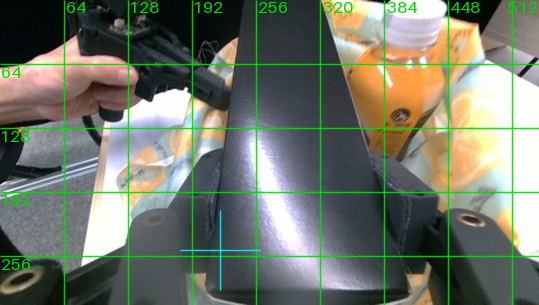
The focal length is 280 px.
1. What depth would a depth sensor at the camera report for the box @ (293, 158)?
about 9.1 cm
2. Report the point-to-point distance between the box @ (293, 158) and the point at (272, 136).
about 1.2 cm
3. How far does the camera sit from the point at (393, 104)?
about 16.2 cm
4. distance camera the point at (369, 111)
about 17.1 cm
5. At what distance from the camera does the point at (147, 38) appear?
about 24.3 cm
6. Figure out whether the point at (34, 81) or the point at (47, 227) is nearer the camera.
the point at (34, 81)
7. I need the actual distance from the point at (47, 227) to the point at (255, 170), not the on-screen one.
about 131.3 cm
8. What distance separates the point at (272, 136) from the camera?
about 9.7 cm
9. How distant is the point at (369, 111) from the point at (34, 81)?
about 26.6 cm
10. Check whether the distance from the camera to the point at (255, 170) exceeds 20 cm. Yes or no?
no
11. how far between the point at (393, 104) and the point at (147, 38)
about 21.1 cm
